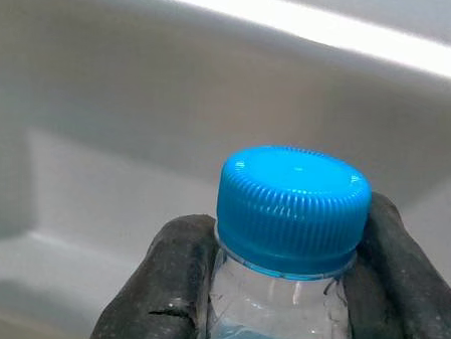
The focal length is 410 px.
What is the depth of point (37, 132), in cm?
23.0
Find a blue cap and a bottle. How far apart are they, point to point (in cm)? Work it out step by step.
Blue cap: pixel (293, 205), depth ≈ 6.7 cm
Bottle: pixel (264, 330), depth ≈ 7.8 cm
Difference in the image plane ≈ 2.5 cm
Depth difference = 7.8 − 6.7 = 1.1 cm
Straight-line distance = √(difference in the image plane² + depth difference²) = √(2.5² + 1.1²) = 2.7 cm
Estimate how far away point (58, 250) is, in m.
0.27
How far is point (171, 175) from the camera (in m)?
0.22
